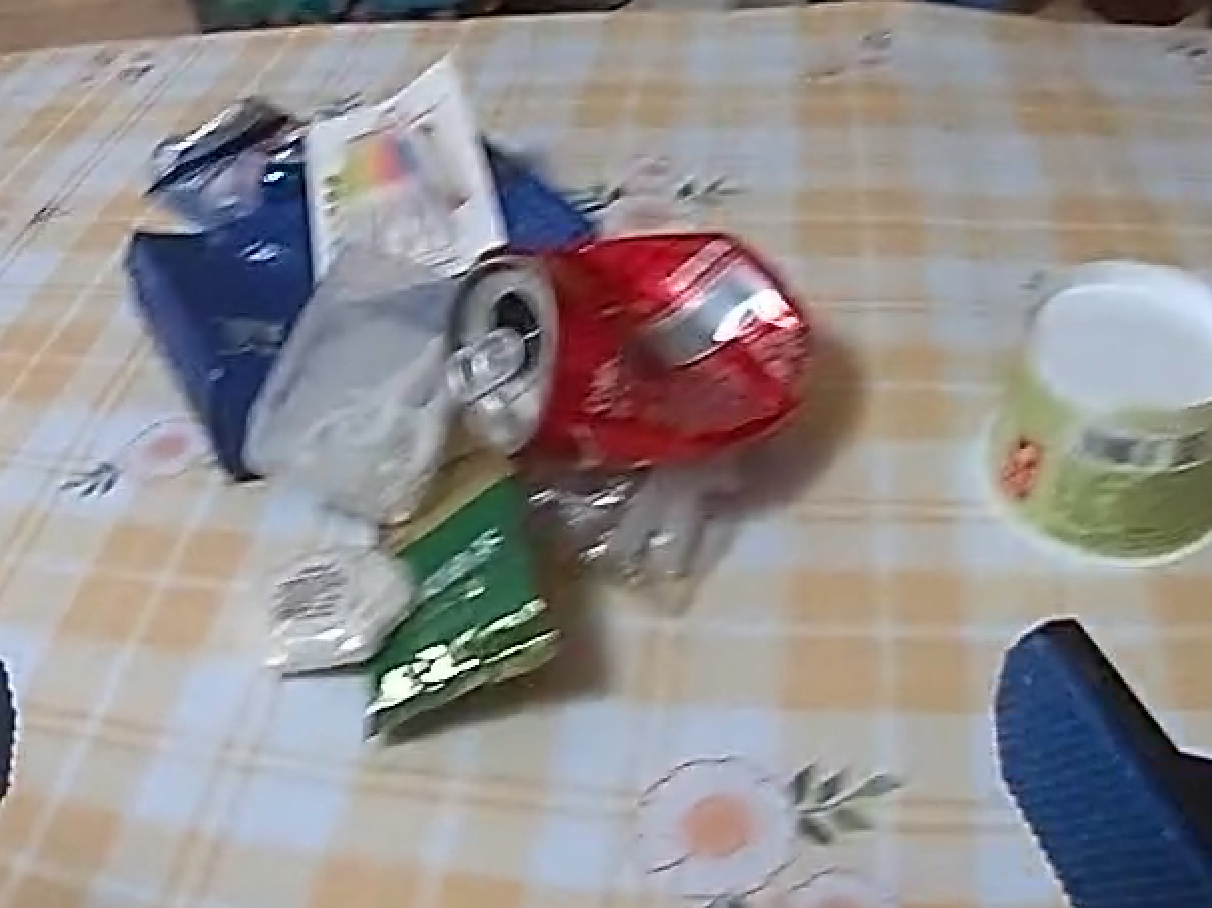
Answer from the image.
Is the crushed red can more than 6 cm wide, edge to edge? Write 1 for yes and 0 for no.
1
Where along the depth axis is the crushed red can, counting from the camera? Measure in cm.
32.3 cm
